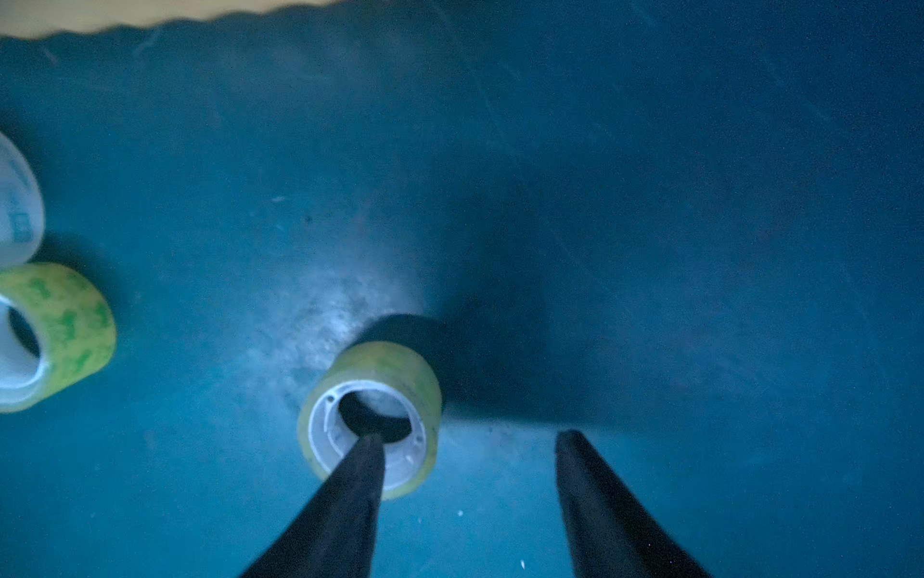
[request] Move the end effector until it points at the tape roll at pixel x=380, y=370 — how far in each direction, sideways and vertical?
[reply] 0.024 metres to the left, 0.023 metres up
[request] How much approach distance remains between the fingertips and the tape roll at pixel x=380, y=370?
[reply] 0.012 metres
